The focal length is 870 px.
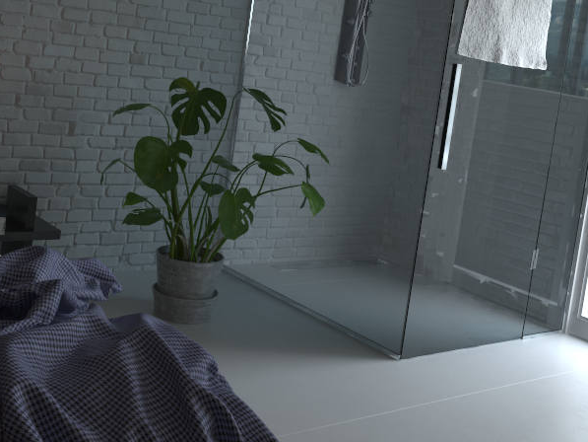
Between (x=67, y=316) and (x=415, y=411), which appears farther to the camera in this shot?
(x=415, y=411)

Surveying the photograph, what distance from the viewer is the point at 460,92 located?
12.0 ft

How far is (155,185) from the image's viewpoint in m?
3.34

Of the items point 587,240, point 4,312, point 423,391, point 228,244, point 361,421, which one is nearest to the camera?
point 4,312

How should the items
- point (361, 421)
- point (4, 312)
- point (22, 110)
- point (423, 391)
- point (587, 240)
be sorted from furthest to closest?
point (587, 240) > point (22, 110) > point (423, 391) > point (361, 421) > point (4, 312)

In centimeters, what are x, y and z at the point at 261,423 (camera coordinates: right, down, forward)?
(-7, 40, 181)

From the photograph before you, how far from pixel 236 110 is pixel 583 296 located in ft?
6.58

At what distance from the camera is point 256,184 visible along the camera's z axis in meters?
4.55

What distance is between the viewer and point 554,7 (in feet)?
12.9

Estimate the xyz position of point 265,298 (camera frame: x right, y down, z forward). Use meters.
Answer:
(-0.14, 0.38, 4.38)

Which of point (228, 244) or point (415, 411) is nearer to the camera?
point (415, 411)

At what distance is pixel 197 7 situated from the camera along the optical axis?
4355 millimetres

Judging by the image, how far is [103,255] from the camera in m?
4.38

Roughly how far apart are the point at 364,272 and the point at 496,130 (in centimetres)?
86

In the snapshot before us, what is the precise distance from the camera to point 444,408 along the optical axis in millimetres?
3370

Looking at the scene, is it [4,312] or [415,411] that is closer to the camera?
[4,312]

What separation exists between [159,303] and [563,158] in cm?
203

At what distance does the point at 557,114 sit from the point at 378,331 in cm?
134

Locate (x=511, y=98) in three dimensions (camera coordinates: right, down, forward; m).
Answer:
(0.97, -0.55, 3.87)

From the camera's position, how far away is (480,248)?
13.0 feet

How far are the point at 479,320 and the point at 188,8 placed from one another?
206 centimetres

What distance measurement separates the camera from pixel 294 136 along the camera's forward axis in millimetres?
4300

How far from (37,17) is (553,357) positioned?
2.82 m
